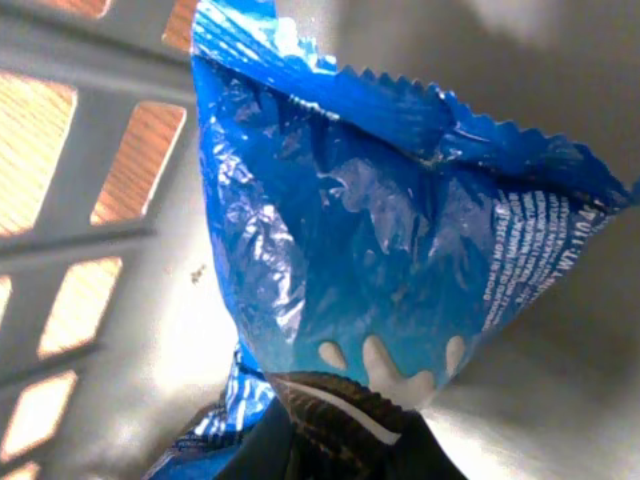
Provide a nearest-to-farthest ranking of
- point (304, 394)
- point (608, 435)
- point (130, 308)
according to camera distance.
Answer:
point (304, 394) < point (608, 435) < point (130, 308)

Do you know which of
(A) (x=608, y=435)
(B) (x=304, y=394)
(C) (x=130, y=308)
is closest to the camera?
(B) (x=304, y=394)

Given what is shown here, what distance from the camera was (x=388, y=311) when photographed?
0.064 meters

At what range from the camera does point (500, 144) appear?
0.229 feet

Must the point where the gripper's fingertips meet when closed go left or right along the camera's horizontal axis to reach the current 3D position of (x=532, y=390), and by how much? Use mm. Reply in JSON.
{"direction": "right", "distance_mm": 42}

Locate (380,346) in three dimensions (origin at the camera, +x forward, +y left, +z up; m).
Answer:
(0.064, -0.009, -0.016)

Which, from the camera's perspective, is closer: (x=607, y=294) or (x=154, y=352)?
(x=607, y=294)

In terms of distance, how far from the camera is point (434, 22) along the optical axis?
0.267ft

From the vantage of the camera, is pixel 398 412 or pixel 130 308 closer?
pixel 398 412

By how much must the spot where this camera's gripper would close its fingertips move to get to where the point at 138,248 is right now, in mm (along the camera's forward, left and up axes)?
(4, 43, 32)

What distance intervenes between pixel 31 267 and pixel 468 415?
92 mm

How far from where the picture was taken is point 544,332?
0.281ft

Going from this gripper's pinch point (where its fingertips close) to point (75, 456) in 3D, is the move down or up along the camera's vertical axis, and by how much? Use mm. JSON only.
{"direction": "down", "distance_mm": 30}

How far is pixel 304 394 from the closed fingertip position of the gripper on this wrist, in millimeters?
35

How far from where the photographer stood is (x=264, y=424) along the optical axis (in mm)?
69

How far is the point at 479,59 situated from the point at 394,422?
6.6 cm

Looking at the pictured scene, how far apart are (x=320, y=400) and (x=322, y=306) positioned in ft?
0.045

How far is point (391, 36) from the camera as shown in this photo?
0.085m

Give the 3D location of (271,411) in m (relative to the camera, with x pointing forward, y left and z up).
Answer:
(0.075, 0.008, -0.030)

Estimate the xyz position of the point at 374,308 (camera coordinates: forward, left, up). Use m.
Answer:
(0.063, -0.008, -0.010)

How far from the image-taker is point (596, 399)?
0.279ft

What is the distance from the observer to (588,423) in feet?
0.284

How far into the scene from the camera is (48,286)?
8.3cm

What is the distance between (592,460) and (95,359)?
4.69 inches

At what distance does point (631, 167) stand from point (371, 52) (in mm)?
53

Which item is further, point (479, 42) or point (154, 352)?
point (154, 352)

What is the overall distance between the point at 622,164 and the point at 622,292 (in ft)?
0.079
